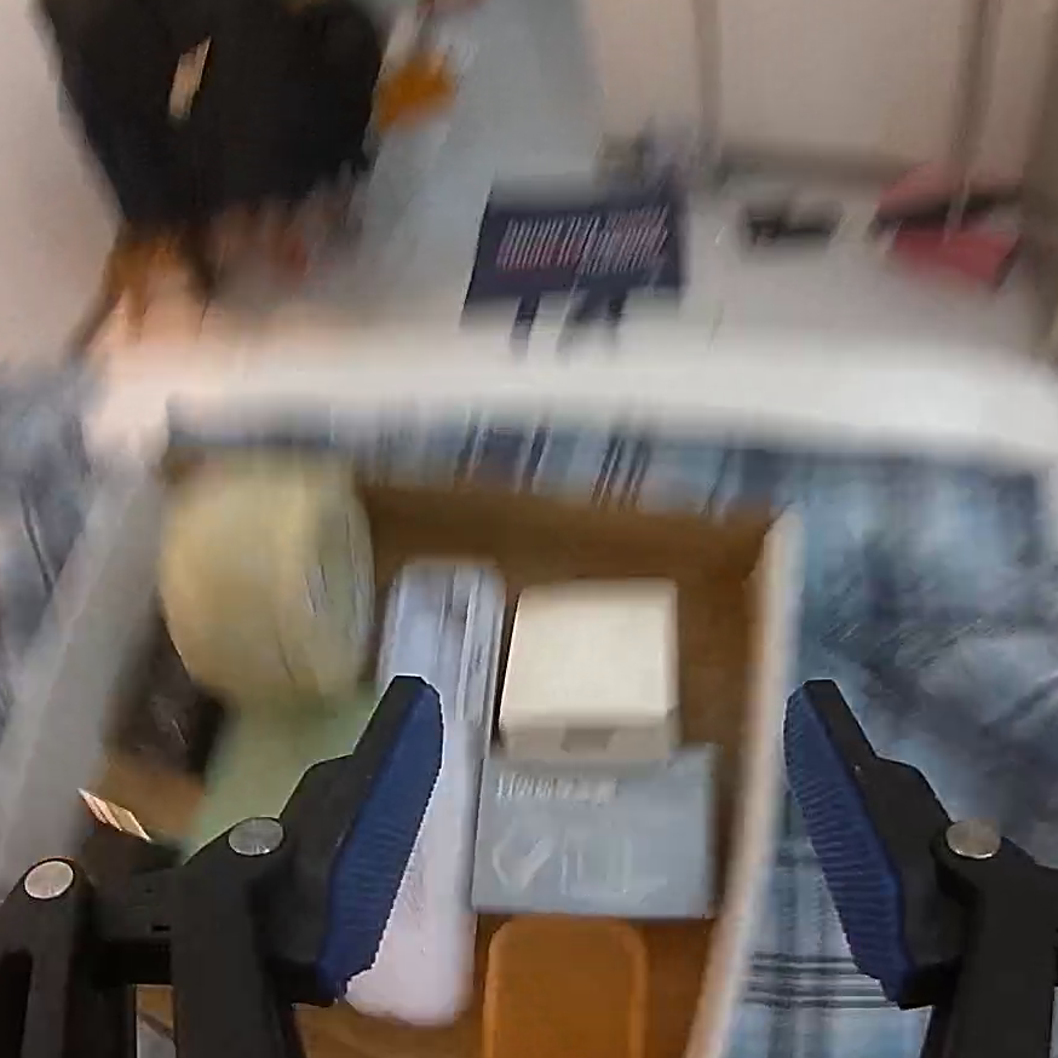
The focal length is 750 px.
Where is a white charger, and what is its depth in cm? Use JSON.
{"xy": [592, 668], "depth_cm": 19.6}
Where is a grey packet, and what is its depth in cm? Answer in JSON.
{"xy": [598, 832], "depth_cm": 18.6}
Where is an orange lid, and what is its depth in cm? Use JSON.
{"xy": [568, 1021], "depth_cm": 16.1}
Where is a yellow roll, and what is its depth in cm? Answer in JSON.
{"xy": [271, 590], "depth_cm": 18.4}
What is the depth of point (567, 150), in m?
1.705
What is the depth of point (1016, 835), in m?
0.173
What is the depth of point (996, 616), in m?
0.207
